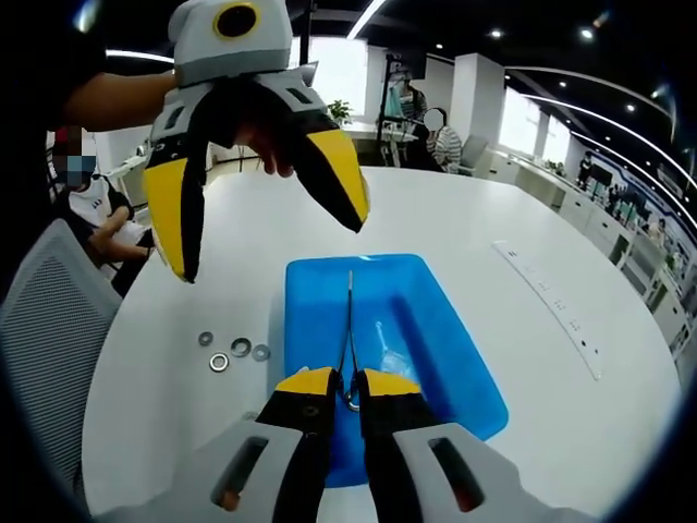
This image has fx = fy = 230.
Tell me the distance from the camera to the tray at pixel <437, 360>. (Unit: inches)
6.4 inches
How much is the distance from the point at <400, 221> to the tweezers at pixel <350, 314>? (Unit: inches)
8.8 inches
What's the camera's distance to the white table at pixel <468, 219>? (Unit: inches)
16.4 inches
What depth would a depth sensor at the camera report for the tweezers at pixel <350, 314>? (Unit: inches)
8.3 inches
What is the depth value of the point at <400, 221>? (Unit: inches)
15.0 inches
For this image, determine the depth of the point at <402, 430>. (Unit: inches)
2.3 inches
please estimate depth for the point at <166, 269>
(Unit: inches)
9.6 inches
